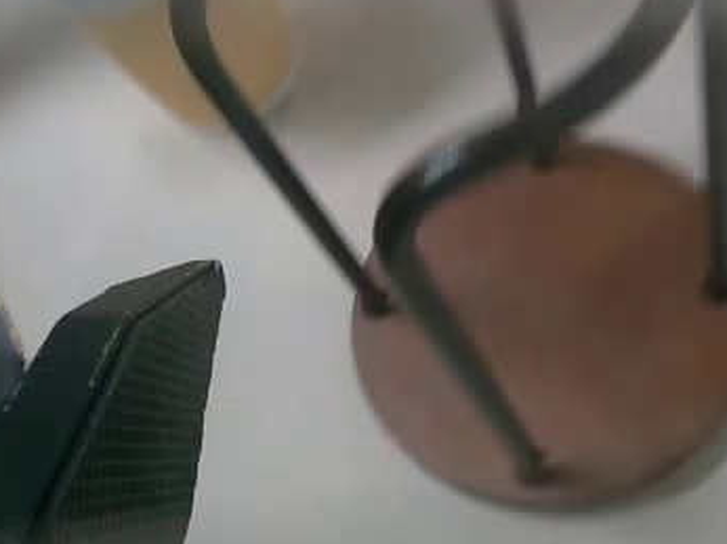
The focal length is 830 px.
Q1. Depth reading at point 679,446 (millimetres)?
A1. The camera is 193 mm from point 679,446.

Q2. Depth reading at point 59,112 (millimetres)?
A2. The camera is 335 mm from point 59,112.

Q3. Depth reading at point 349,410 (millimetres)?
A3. The camera is 230 mm from point 349,410.

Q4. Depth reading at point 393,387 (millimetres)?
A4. The camera is 224 mm from point 393,387.

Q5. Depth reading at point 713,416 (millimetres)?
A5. The camera is 193 mm from point 713,416.

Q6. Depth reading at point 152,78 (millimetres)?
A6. The camera is 278 mm from point 152,78.

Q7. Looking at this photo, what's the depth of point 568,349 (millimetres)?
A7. It's roughly 213 mm from the lens.

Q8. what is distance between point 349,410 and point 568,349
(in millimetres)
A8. It's about 62 mm.

